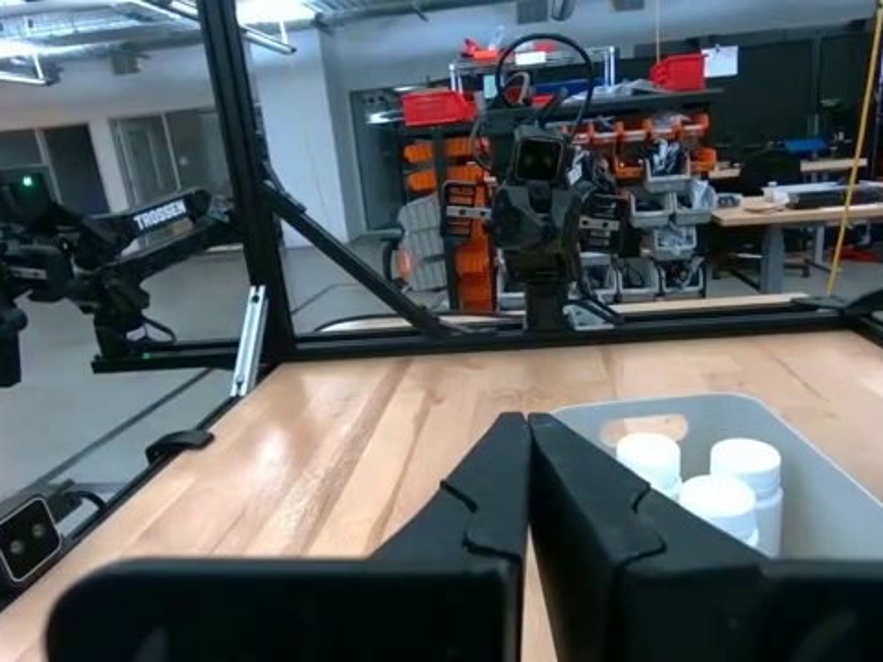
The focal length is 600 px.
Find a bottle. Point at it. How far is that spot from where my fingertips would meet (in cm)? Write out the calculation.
Where the fingertips would meet: at (521, 436), depth: about 10.9 cm
Bottle: at (648, 451), depth: about 34.1 cm
Ahead = object depth - fingertip depth = 34.1 - 10.9 = 23.2 cm
Right of the fingertips: about 9.5 cm
Down from the fingertips: about 4.9 cm
Total distance = sqrt(ahead^2 + right^2 + down^2) = sqrt(23.2^2 + 9.5^2 + 4.9^2) = 25.5 cm
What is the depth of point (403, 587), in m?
0.035
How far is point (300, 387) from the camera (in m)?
0.703
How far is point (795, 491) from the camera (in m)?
0.332
